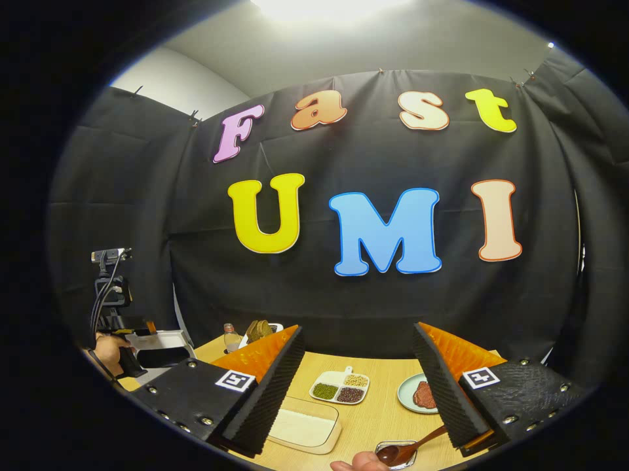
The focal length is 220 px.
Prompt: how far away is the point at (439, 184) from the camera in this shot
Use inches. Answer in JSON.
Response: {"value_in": 21.6}

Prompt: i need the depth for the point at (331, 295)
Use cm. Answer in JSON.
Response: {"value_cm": 67.0}

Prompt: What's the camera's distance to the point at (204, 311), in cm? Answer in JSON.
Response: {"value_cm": 84.4}

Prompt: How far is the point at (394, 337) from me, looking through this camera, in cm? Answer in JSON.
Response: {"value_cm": 59.0}

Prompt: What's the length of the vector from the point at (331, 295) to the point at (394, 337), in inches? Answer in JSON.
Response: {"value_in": 10.7}

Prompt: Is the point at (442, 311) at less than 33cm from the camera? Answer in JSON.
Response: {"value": false}

